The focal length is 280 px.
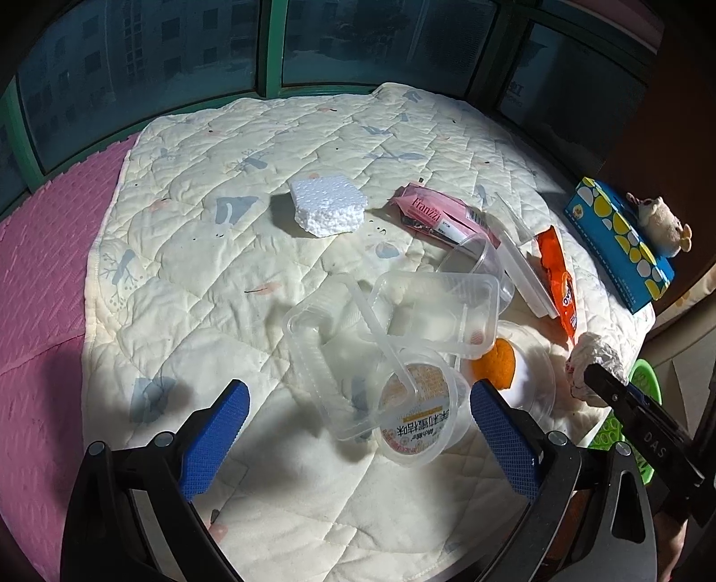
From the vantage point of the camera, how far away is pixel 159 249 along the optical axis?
0.21m

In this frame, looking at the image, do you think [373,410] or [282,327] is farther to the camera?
[282,327]

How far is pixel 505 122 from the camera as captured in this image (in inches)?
24.19

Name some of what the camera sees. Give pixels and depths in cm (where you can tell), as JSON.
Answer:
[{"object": "round clear cup", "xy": [421, 417]}, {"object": "white foam block", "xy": [327, 211], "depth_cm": 22.2}, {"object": "pink Franzzi wrapper", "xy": [439, 215], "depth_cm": 24.0}]

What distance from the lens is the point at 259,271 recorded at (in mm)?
214

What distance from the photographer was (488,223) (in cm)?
26.5

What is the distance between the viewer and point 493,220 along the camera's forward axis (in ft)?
0.85

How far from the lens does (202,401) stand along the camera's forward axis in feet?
0.51

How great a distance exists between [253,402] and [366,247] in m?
0.16

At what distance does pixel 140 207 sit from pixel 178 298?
0.15m

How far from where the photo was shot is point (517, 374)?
199 millimetres

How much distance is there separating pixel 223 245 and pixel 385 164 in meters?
0.23

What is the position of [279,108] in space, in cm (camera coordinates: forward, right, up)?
(39.8, -14.4, 36.1)

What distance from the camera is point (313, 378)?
0.18 m

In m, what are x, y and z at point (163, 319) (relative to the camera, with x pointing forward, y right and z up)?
(0.177, -0.152, -0.012)

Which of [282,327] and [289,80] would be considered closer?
[282,327]

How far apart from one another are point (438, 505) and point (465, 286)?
0.15 metres

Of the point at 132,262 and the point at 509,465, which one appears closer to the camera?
the point at 509,465
